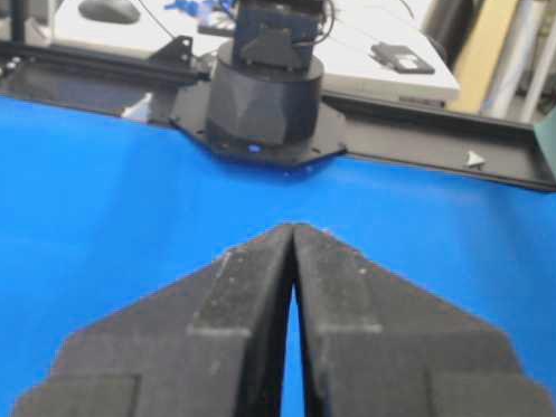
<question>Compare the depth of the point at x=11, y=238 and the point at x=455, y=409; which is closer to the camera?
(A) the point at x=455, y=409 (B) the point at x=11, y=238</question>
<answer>A</answer>
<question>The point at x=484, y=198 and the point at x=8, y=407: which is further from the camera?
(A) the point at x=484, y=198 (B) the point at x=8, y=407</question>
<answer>A</answer>
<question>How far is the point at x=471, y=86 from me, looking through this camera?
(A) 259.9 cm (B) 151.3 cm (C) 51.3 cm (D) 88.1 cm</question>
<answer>A</answer>
